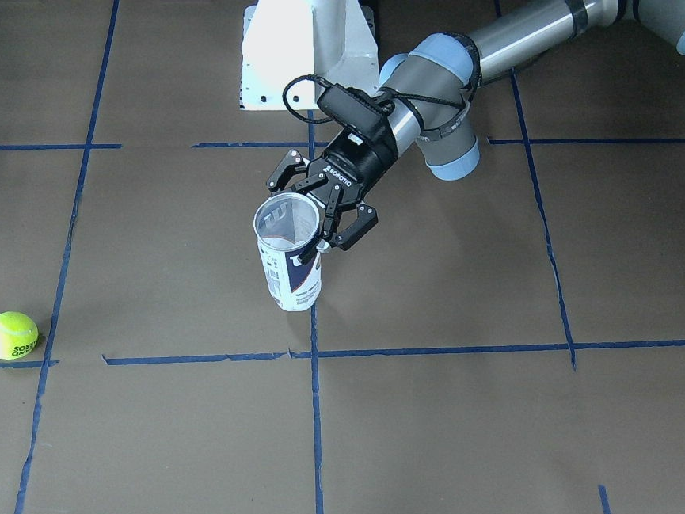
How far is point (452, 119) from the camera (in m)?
0.70
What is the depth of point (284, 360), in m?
0.83
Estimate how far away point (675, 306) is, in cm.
89.2
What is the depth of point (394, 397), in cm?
81.3
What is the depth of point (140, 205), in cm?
92.6
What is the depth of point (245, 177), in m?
0.96
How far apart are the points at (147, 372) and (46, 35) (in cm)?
73.7
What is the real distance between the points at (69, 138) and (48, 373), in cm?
43.1
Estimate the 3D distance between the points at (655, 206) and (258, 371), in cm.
74.9
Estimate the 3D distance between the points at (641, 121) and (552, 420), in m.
0.64
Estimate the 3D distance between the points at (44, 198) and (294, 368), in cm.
52.2
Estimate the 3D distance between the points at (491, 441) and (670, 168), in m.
0.63
